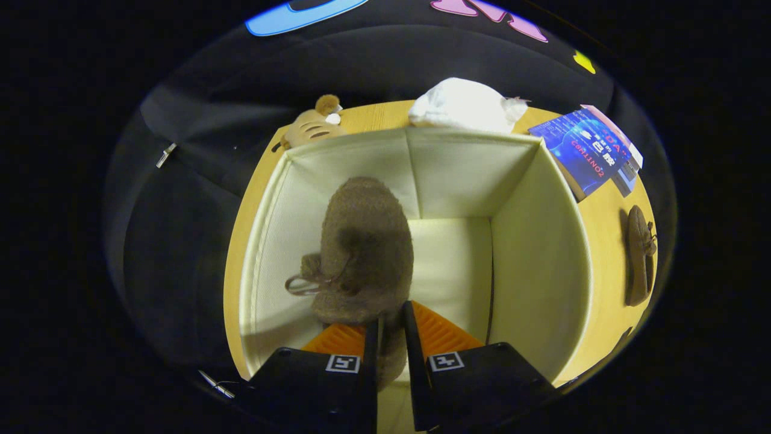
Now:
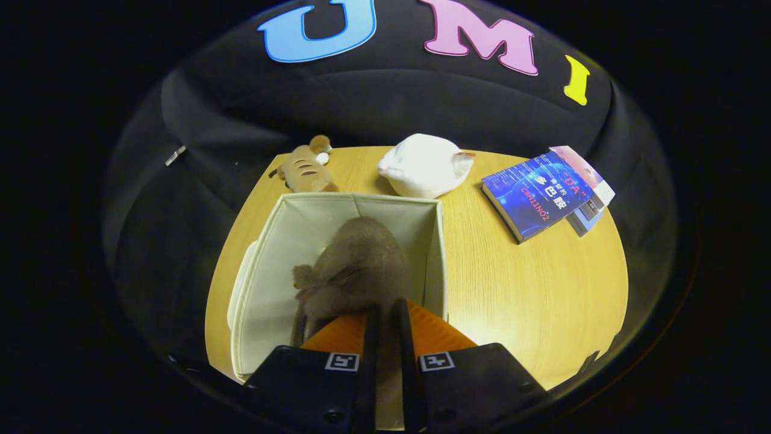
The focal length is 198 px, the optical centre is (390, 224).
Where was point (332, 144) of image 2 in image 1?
[342, 105]
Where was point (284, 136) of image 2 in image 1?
[283, 108]
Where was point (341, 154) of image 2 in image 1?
[354, 113]
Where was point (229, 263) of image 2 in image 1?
[239, 258]
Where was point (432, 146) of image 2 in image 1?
[473, 89]
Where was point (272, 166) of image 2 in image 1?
[274, 140]
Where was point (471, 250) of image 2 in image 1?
hidden
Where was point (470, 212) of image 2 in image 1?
hidden
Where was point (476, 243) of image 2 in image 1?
hidden
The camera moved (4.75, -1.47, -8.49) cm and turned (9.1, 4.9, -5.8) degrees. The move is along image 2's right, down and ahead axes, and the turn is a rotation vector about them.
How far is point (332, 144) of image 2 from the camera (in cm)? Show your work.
Match in image 1: (342, 105)
Lens distortion: too large to triangulate
Estimated depth ≈ 60.2 cm
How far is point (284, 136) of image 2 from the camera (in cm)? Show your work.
Match in image 1: (283, 108)
Lens distortion: too large to triangulate
Estimated depth ≈ 56.9 cm
